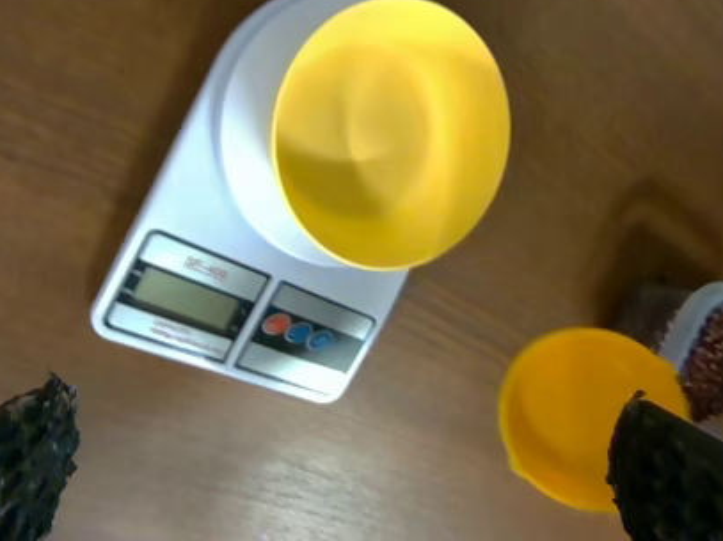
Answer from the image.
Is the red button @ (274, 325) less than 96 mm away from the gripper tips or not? No.
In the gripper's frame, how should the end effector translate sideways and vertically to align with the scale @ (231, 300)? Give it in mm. Left 63 mm, down 99 mm.
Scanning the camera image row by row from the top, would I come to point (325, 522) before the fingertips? No.
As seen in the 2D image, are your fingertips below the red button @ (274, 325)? Yes.
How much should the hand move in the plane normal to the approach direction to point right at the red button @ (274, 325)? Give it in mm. Left 43 mm, down 118 mm.
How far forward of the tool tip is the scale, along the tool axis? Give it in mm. 184 mm.
